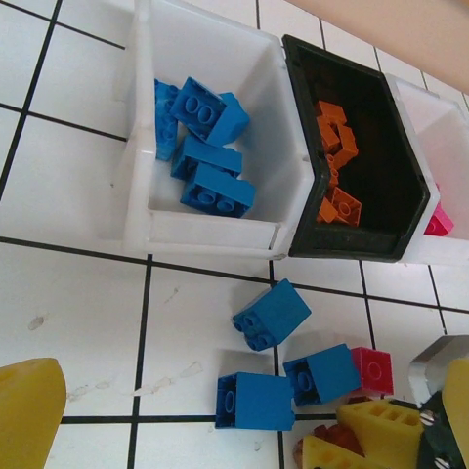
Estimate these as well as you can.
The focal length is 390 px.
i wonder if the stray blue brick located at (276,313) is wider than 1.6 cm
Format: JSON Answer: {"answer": true}
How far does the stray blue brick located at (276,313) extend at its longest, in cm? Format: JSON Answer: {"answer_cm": 4.9}
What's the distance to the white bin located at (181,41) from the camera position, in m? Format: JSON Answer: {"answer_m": 0.299}
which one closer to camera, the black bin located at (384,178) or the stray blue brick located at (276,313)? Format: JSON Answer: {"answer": "stray blue brick"}
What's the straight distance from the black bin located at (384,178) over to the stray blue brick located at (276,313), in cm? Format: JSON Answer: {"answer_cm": 17.4}
